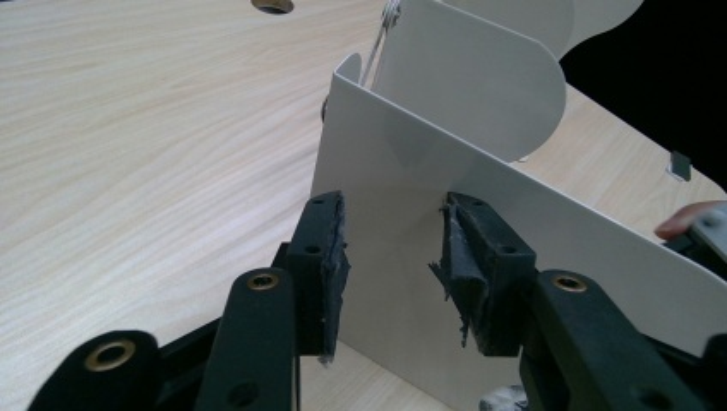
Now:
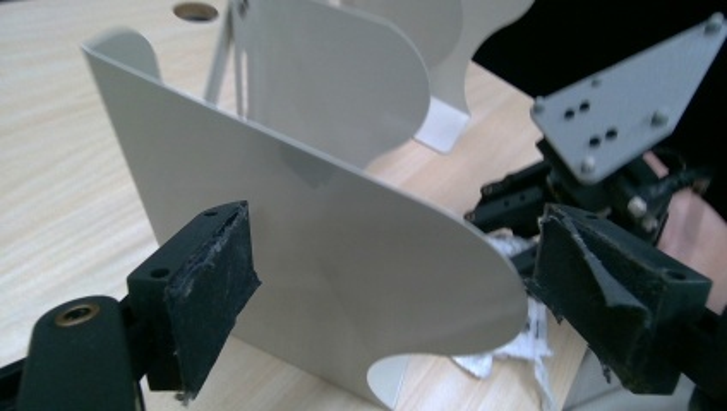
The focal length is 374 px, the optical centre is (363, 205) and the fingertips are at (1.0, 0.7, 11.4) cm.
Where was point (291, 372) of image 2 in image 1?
[390, 377]
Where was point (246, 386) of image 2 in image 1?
[352, 386]
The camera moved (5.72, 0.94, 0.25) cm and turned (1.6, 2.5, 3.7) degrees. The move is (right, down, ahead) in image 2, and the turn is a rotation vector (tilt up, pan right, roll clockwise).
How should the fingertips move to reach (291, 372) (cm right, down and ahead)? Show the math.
Match in image 1: (390, 377)
Lens distortion: small
With the camera's turn undone = (390, 377) rotated by (-1.6, -2.5, -3.7) degrees = (385, 388)
Disparity in x = 385 - 291 = 94 px
Pixels from centre = 385 - 363 = 22 px
Depth = (focal length · move right - pixels from centre · move ahead) / disparity = (374 · 5.72 - 22 · 0.25) / 94 = (2139.28 - 5.5) / 94 = 2133.78 / 94 = 22.7 cm
Right of the camera = (x - centre x) · depth / focal length = (291 - 363) · 22.7 / 374 = -4.4 cm
Down from the camera = (y - centre y) · depth / focal length = (372 - 205) · 22.7 / 374 = 10.1 cm
From the fingertips = (right, down, depth) - fingertips = (-4.4, 10.1, 22.7) - (1.0, 0.7, 11.4) = (-5.4, 9.4, 11.3) cm
Between the fingers? no
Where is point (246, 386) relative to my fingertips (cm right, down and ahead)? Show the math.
Match in image 1: (352, 386)
Lens distortion: small
With the camera's turn undone = (352, 386) rotated by (-1.6, -2.5, -3.7) degrees = (348, 400)
Disparity in x = 348 - 246 = 102 px
Pixels from centre = 348 - 363 = -15 px
Depth = (focal length · move right - pixels from centre · move ahead) / disparity = (374 · 5.72 - (-15) · 0.25) / 102 = (2139.28 - (-3.75)) / 102 = 2143.03 / 102 = 21.0 cm
Right of the camera = (x - centre x) · depth / focal length = (246 - 363) · 21.0 / 374 = -6.6 cm
Down from the camera = (y - centre y) · depth / focal length = (386 - 205) · 21.0 / 374 = 10.2 cm
From the fingertips = (right, down, depth) - fingertips = (-6.6, 10.2, 21.0) - (1.0, 0.7, 11.4) = (-7.6, 9.5, 9.6) cm
Between the fingers? no
